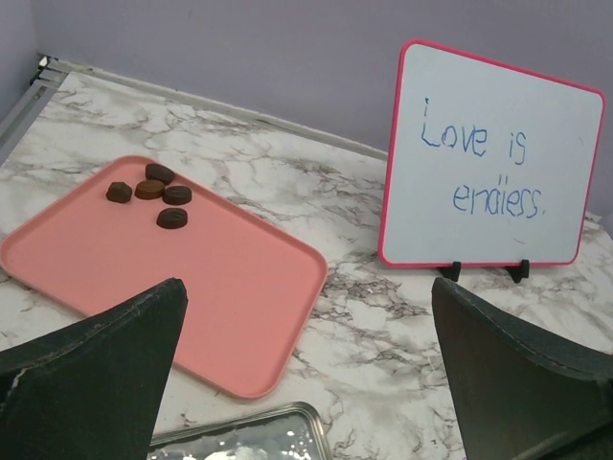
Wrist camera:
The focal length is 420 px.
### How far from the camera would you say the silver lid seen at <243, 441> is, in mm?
~380 millimeters.

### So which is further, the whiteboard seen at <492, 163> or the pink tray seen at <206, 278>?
The whiteboard.

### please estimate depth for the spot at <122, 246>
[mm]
~471 millimeters.

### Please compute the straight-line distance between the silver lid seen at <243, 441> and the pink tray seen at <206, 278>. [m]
~0.180 meters.

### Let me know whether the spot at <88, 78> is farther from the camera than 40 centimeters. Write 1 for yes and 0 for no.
1

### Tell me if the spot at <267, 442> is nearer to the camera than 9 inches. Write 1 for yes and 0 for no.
0

